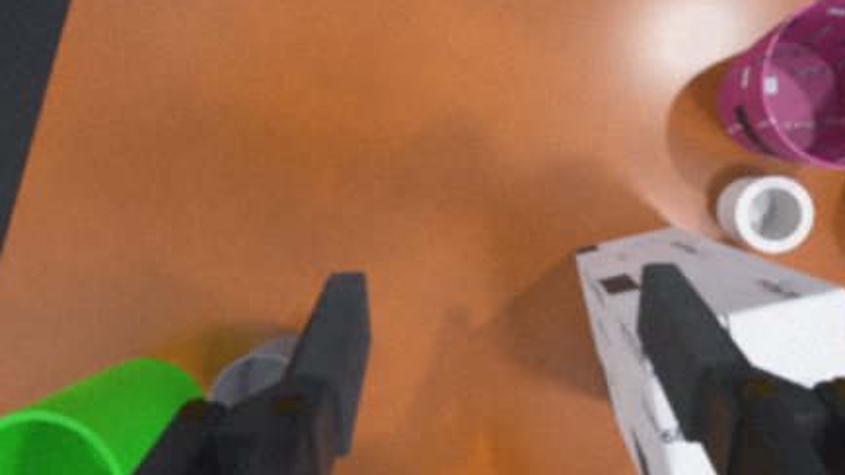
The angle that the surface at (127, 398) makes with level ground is 89 deg.
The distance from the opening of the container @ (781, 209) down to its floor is 3.1 centimeters.
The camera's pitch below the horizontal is 80 deg.
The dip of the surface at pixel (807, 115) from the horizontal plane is 0 deg.
